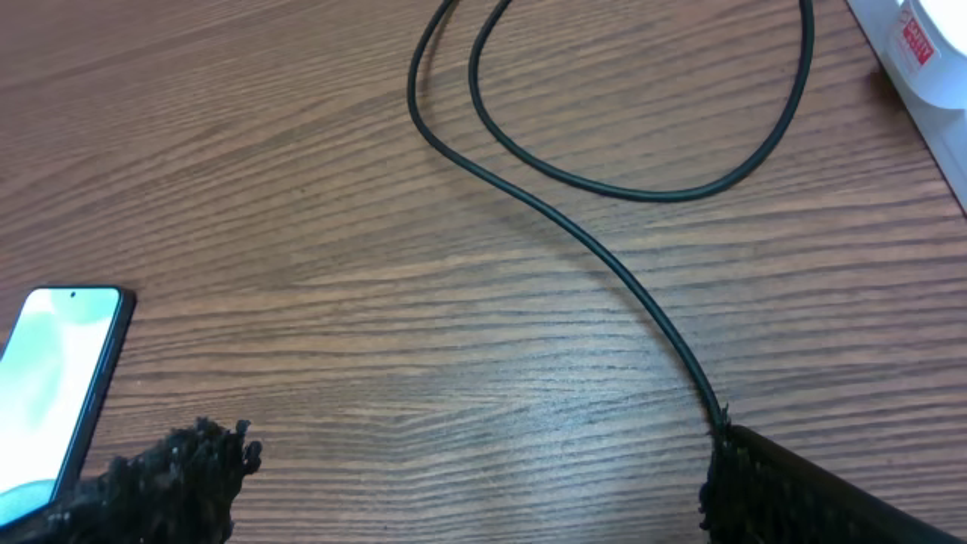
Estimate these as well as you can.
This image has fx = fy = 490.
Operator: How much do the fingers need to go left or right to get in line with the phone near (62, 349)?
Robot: Estimate: 23.1 centimetres to the left.
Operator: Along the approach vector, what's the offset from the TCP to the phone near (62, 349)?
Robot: The phone near (62, 349) is 15.2 centimetres ahead.
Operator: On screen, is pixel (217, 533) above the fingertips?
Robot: No.
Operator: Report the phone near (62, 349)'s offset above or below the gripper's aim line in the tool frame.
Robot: Go 8.0 centimetres down.
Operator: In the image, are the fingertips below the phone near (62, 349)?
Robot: Yes.
